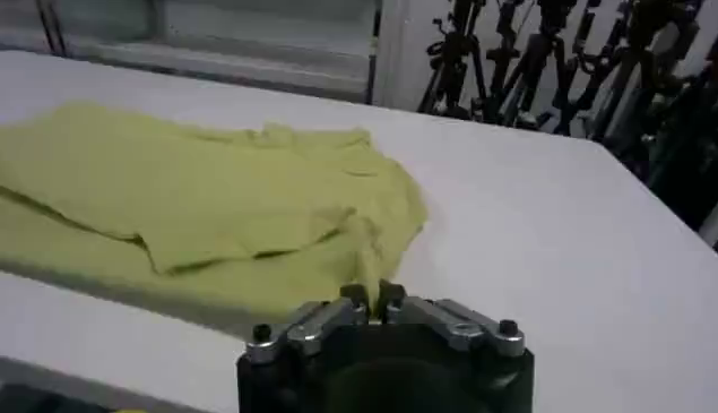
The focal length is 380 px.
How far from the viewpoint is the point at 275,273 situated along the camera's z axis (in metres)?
0.285

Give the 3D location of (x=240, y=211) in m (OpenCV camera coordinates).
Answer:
(-0.111, 0.004, 0.351)

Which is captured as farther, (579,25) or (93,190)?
(579,25)

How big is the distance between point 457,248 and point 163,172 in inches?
12.42

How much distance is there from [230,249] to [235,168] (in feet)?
0.514

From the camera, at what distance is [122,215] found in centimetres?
33.0

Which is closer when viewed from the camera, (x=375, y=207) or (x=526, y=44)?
(x=375, y=207)

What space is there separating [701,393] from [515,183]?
280 mm

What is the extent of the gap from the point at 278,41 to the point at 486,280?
4.695 feet

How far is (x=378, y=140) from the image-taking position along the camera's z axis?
54.7cm

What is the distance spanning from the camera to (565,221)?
0.394 meters

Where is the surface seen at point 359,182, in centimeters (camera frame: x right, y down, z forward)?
(0.0, -2.6, 42.1)

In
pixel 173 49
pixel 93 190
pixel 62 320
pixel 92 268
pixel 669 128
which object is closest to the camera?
pixel 62 320

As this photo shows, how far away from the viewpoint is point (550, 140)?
0.621 m

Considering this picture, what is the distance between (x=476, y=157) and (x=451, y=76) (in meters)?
0.656

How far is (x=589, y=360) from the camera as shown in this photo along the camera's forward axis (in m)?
0.238

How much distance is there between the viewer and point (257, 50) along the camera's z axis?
1389 mm

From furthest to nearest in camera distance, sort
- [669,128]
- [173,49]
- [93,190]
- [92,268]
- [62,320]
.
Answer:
[173,49], [669,128], [93,190], [92,268], [62,320]

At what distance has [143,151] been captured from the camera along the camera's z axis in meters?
0.444

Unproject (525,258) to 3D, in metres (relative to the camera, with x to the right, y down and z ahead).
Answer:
(0.148, 0.046, 0.330)

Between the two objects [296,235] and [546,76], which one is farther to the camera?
[546,76]

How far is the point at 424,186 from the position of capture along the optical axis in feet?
1.430

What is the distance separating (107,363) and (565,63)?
1.444 metres
